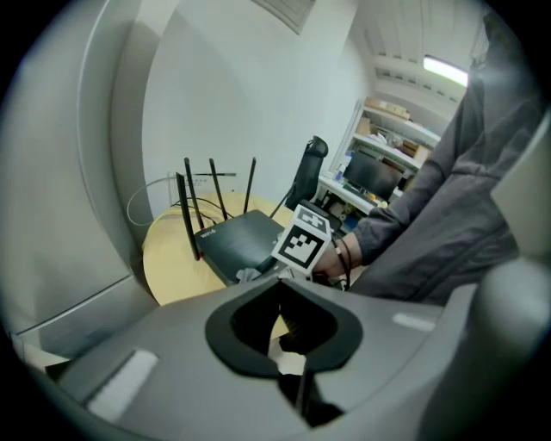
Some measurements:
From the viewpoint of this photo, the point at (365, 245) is 19cm away.
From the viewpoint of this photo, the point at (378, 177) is 124cm away.
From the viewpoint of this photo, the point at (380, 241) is 18cm away.
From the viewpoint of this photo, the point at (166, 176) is 40cm away.
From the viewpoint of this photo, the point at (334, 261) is 20cm away.
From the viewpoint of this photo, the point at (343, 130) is 129cm away.
